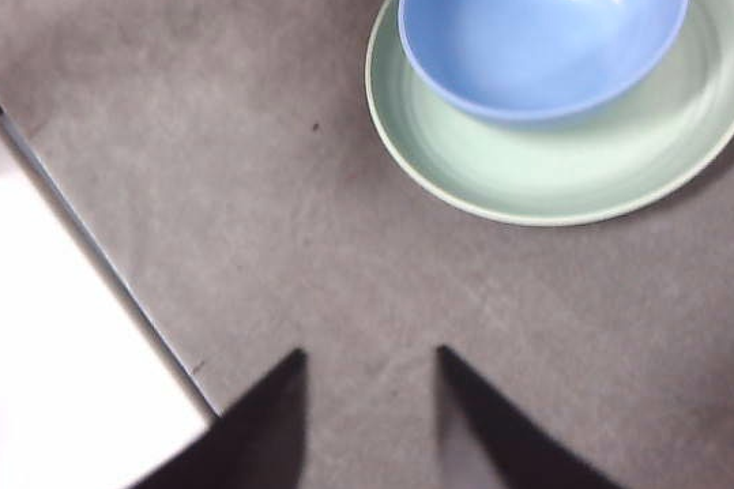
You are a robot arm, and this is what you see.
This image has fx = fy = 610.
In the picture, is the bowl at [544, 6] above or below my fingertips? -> above
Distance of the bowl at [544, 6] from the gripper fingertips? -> 293 millimeters
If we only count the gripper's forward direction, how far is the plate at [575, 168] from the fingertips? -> 199 millimeters
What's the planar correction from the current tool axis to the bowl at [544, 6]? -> right by 101 millimeters, up by 59 millimeters
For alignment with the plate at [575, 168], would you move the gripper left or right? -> right
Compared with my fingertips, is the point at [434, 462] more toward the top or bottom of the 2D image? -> bottom
